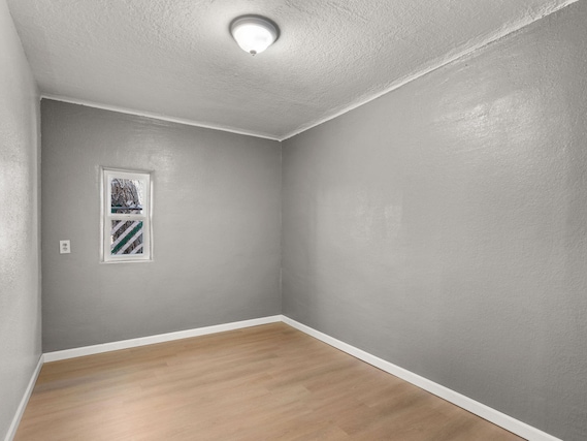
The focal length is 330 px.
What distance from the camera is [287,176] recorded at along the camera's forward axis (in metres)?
4.55

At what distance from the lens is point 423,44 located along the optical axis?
2345mm

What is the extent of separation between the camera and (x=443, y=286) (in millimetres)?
2554

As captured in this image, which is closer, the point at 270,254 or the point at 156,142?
the point at 156,142

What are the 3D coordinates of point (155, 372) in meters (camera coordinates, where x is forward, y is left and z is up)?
(3.05, 1.26, -1.38)

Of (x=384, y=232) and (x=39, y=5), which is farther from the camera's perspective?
(x=384, y=232)

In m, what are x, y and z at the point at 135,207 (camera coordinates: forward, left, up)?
(3.81, 1.79, 0.15)

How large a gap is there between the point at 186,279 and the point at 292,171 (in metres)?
1.91

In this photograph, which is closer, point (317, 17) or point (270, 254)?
point (317, 17)

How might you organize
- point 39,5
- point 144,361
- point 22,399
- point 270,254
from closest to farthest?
1. point 39,5
2. point 22,399
3. point 144,361
4. point 270,254

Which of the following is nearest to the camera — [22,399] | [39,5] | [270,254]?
[39,5]

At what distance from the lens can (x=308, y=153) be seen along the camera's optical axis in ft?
13.5

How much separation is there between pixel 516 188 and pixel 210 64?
239 centimetres

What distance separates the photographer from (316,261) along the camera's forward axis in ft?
13.1

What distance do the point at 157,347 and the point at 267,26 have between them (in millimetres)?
3335

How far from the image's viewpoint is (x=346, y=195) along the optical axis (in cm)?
354

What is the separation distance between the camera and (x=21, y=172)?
2.34m

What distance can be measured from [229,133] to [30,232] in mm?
2401

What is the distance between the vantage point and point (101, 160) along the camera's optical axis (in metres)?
3.55

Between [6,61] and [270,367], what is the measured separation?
2.98 meters

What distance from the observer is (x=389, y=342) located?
3.00m

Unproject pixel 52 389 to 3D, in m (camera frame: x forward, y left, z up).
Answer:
(2.74, 1.96, -1.38)

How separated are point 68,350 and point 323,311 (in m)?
2.67
